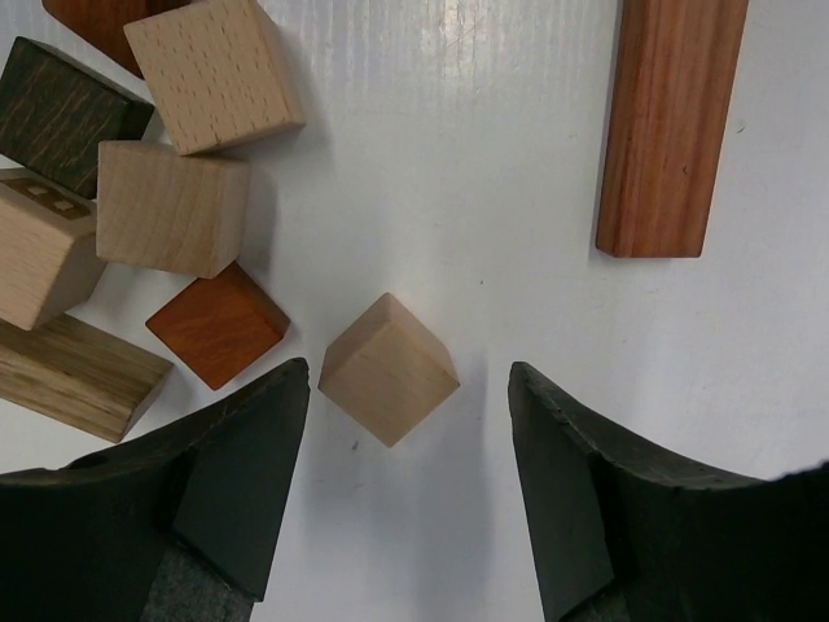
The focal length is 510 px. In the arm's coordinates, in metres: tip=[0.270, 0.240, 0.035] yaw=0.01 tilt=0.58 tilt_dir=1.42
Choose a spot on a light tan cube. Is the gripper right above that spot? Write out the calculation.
Light tan cube: at (49, 266)
Where the gripper would land: (406, 371)
Offset right in the image ≈ -0.090 m
Offset up in the image ≈ 0.035 m
Image right, in the arm's axes = (cos(yaw), sin(yaw)) = (cos(0.01), sin(0.01)) = (1.000, 0.010)
Image up, in the arm's axes = (-sin(yaw), cos(yaw)) = (-0.010, 1.000)
Move = offset right * image right + offset up * image up = -0.090 * (1.000, 0.010) + 0.035 * (-0.010, 1.000) = (-0.090, 0.034) m
Target = tip + move = (0.270, 0.240) + (-0.090, 0.034) = (0.180, 0.274) m
Distance to move = sqrt((-0.090)^2 + 0.034^2) = 0.096 m
Lined up (within 0.02 m)? 0.096 >= 0.02, so no
